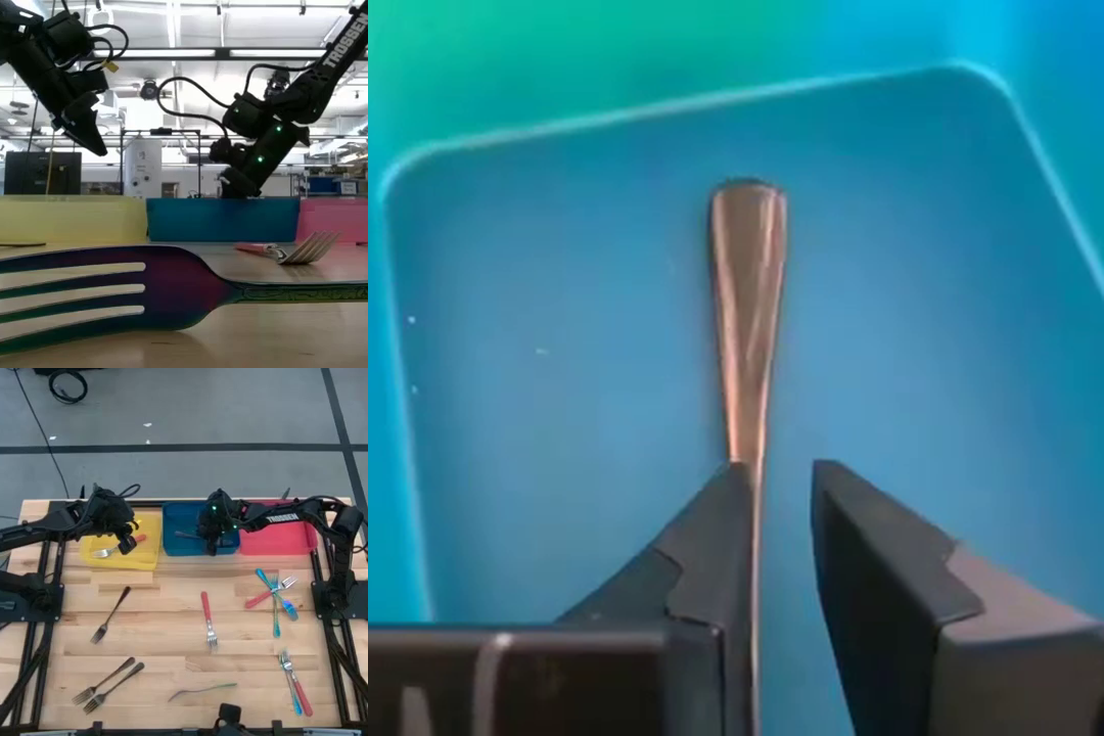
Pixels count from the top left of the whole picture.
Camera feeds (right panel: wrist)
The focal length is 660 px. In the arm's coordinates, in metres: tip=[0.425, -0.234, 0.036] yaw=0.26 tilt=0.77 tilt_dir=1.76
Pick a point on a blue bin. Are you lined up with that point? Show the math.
Blue bin: at (590, 389)
Spot straight below the gripper: (764, 519)
Error right in the image ≈ -0.038 m
Error up in the image ≈ 0.028 m
Image right, in the arm's axes = (cos(yaw), sin(yaw)) = (cos(0.26), sin(0.26)) = (0.966, 0.257)
Image up, in the arm's axes = (-sin(yaw), cos(yaw)) = (-0.257, 0.966)
Move = error right · image right + error up · image up = -0.038 · (0.966, 0.257) + 0.028 · (-0.257, 0.966) = (-0.044, 0.017) m
Goal = tip + move = (0.425, -0.234) + (-0.044, 0.017) = (0.381, -0.217) m
Distance to move = √((-0.044)² + 0.017²) = 0.047 m
Lined up (within 0.02 m)? 0.047 ≥ 0.02, so no
